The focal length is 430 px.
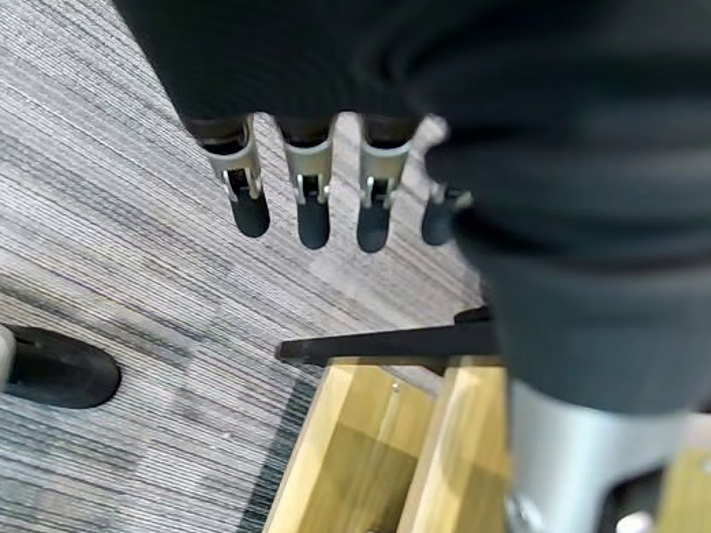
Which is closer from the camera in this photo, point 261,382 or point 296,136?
point 296,136

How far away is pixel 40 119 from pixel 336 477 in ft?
1.49

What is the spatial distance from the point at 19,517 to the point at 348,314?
0.38 meters

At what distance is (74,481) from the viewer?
1.302ft

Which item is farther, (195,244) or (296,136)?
(195,244)

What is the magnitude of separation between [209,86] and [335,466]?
388 millimetres

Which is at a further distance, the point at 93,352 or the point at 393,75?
the point at 93,352

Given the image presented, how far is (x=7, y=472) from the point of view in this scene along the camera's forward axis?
1.237 ft

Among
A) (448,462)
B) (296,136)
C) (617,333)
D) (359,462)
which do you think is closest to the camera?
(617,333)

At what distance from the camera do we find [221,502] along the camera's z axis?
1.457 ft

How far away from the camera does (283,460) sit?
47.9cm

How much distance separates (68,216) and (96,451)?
0.765 ft

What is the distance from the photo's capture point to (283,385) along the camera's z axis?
0.50 m

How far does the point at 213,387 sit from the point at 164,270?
0.451 ft

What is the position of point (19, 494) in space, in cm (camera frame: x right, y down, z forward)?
(-30.3, 20.6, 37.8)

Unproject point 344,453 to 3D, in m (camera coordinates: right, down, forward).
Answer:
(-0.010, 0.182, 0.398)

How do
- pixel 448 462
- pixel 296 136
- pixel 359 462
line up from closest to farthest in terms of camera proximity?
pixel 296 136, pixel 448 462, pixel 359 462

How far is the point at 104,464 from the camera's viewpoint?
1.344 feet

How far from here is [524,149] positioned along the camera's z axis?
4.4cm

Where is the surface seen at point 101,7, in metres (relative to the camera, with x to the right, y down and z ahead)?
(-0.267, -0.272, 0.493)

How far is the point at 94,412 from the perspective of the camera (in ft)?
1.36

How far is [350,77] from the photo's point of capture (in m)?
0.07

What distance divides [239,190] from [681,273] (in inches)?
5.81
